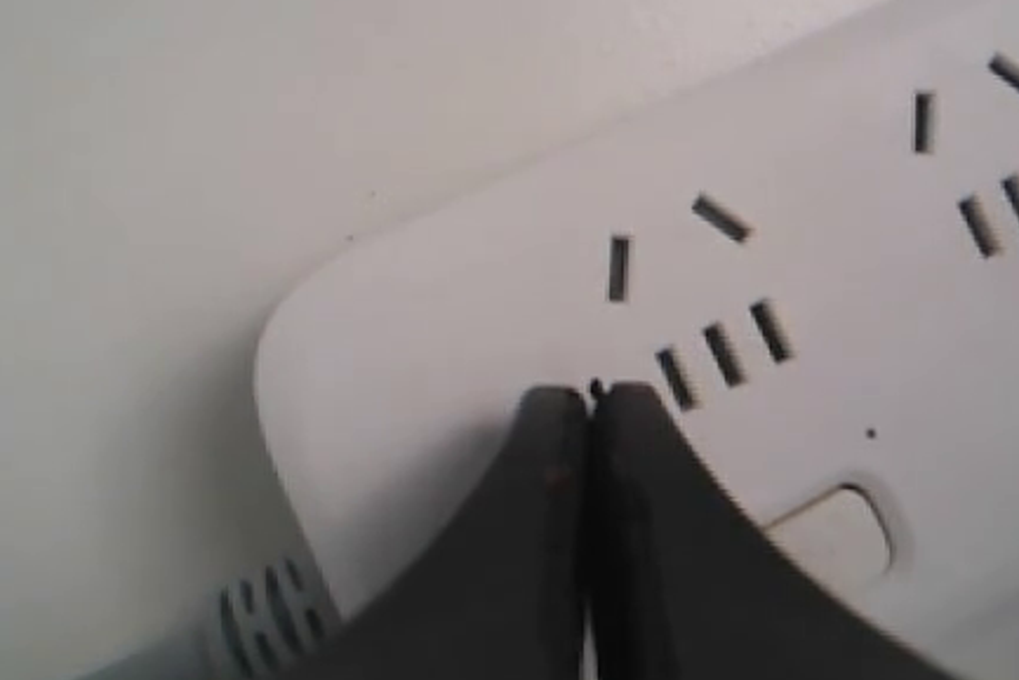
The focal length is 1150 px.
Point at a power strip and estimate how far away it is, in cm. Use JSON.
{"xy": [958, 276], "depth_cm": 14.1}
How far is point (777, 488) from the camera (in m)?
0.134
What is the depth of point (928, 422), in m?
0.138
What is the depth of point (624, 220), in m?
0.135
